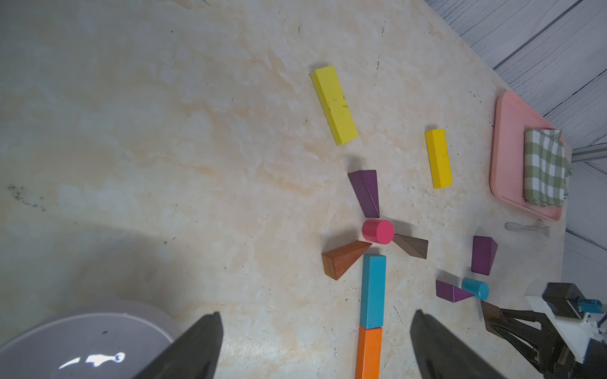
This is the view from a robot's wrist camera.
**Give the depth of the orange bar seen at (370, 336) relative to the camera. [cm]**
Looks like 28.1 cm.

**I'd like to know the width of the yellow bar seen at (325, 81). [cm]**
Around 3.1 cm, I'd say.

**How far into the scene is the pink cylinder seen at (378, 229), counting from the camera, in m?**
That's 0.271 m.

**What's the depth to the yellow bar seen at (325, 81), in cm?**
26.4 cm from the camera.

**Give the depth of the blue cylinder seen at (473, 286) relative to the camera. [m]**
Approximately 0.365 m.

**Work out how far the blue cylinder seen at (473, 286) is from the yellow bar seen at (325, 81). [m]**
The distance is about 0.392 m.

